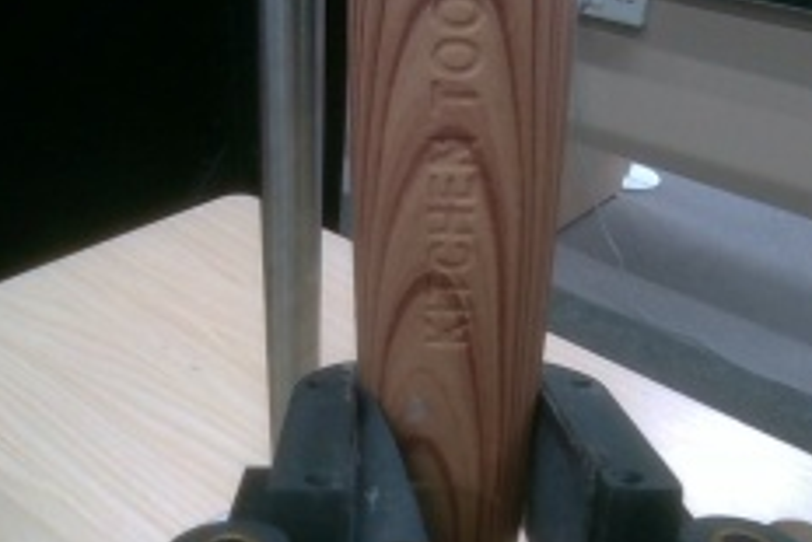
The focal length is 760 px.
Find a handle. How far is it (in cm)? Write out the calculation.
Location: (456, 218)
Edges: (355, 269), (551, 269)
Apparent size = 551 − 355 = 196 px
Physical size ≈ 2.3 cm
Depth = focal length × physical size ÷ apparent size = 760 × 2.3 ÷ 196 = 8.9 cm
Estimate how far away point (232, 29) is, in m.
1.49
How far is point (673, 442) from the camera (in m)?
0.48
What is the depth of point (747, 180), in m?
1.72
